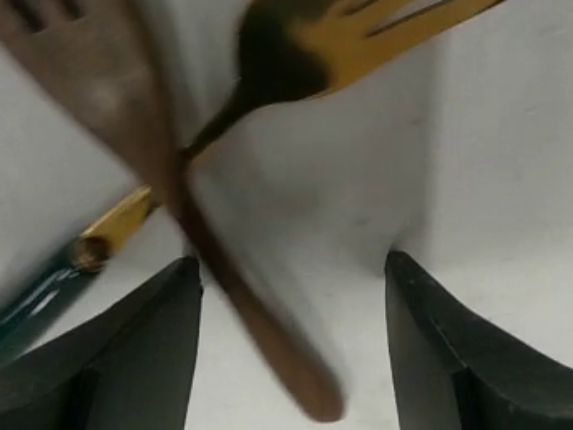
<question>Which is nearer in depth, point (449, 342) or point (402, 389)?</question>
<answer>Point (449, 342).</answer>
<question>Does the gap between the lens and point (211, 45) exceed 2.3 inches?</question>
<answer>Yes.</answer>
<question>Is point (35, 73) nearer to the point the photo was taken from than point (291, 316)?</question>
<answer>Yes.</answer>
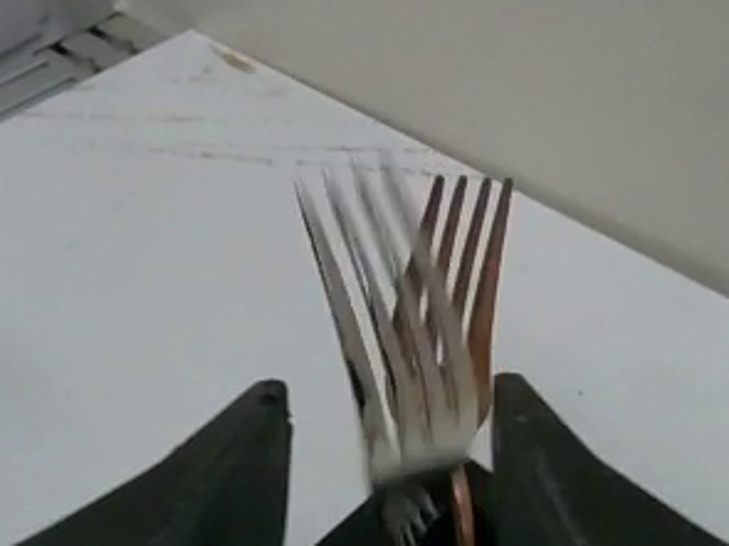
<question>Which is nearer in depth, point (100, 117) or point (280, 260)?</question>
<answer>Point (280, 260).</answer>
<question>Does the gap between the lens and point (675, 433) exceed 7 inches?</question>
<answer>Yes.</answer>
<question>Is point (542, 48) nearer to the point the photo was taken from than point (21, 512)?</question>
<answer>No.</answer>
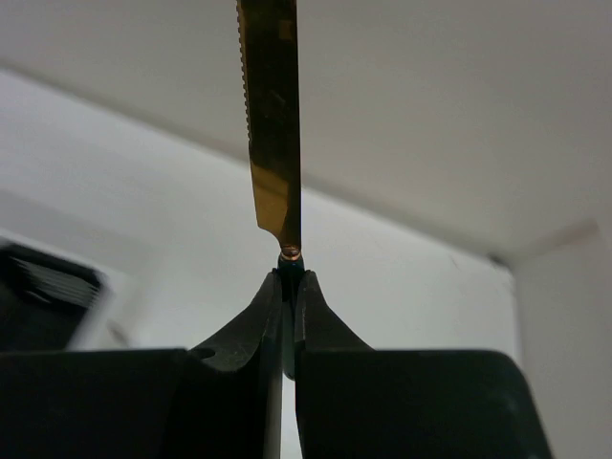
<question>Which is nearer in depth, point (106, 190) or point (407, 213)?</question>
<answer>Point (106, 190).</answer>
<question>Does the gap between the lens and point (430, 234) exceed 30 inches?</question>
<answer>No.</answer>
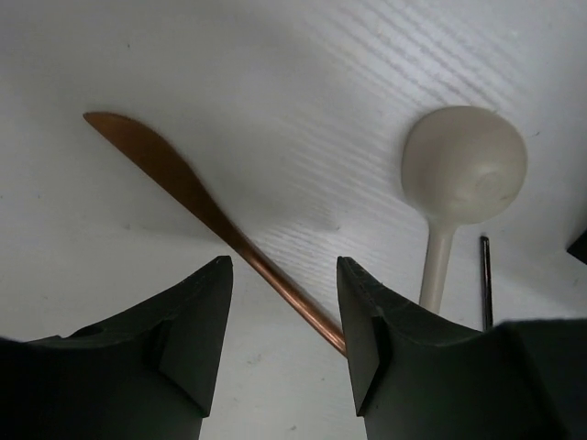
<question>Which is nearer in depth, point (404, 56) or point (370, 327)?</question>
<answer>Point (370, 327).</answer>
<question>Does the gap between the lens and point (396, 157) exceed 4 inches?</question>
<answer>Yes.</answer>
